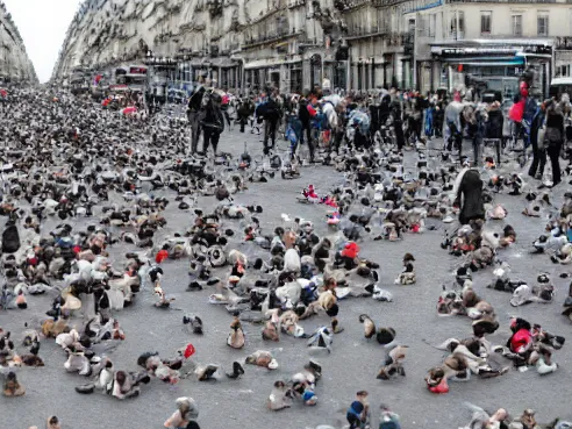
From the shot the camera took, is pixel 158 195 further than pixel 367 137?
No

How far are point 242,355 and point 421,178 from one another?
13.1 m

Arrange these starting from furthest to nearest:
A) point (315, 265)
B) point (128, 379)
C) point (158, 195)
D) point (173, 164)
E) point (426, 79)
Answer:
1. point (426, 79)
2. point (173, 164)
3. point (158, 195)
4. point (315, 265)
5. point (128, 379)

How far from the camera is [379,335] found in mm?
11062

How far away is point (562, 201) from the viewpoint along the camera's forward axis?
21418 mm

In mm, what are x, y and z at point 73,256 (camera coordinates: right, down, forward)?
(-2452, 484, 14431)

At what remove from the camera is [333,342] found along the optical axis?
11.1 m

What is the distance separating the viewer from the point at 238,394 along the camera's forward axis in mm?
9581

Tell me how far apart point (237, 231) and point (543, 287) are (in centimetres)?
575

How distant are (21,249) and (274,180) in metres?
10.6

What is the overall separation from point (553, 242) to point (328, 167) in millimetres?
13385

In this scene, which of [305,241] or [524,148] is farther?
[524,148]

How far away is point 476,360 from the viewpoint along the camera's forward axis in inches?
397

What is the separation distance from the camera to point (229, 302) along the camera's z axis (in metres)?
12.7

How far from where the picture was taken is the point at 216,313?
489 inches

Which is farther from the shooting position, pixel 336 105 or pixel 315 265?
pixel 336 105

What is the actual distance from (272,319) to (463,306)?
208cm

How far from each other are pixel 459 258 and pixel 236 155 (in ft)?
61.0

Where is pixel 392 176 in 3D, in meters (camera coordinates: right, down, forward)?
(2.16, -0.78, 25.51)

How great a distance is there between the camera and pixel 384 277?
14413 mm

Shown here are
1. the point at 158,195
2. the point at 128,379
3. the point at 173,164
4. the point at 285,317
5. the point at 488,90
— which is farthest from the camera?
the point at 488,90

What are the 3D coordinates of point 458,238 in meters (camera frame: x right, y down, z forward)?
(2.23, 0.32, 16.17)

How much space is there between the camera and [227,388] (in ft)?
31.9
